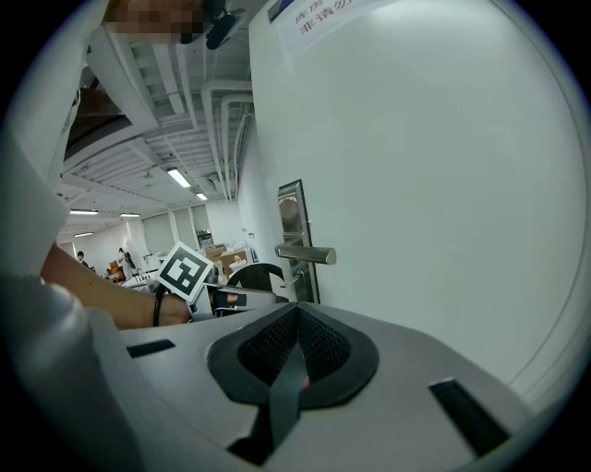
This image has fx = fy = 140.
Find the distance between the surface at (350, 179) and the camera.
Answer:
~7.2 in
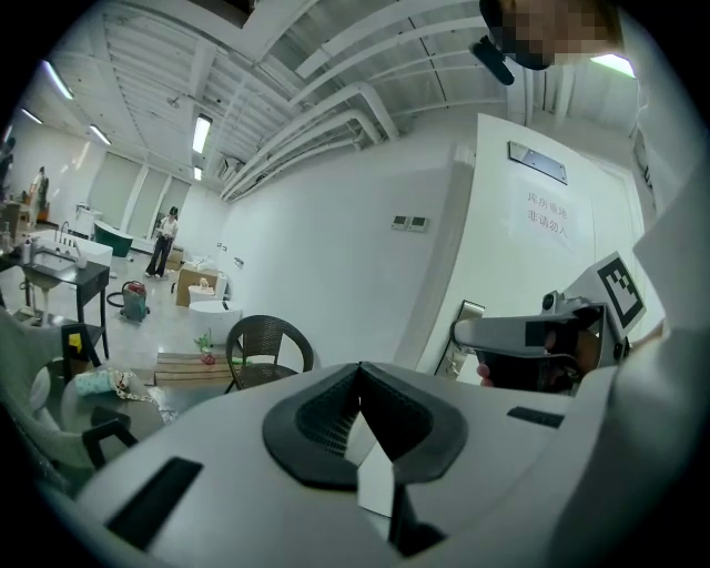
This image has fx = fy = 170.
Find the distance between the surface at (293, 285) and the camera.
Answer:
~55.3 in
